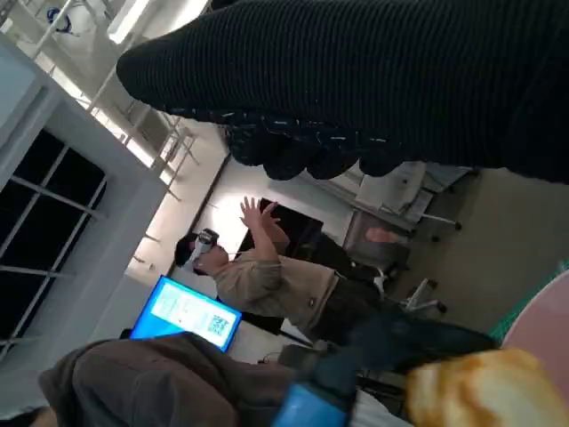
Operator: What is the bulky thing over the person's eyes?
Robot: A headset, likely VR.
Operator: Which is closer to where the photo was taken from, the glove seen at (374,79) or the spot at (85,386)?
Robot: glove seen at (374,79)
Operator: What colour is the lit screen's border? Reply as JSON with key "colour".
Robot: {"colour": "blue"}
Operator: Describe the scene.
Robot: The view is tilted sideways in a room with desks, a lit screen and wheeled chairs. A person in a tan top and headset holds their hands up in front of them. A dark ribbed shape fills the top, and a blurry golden-brown, bread-like item and a pink surface are close by at the lower right.
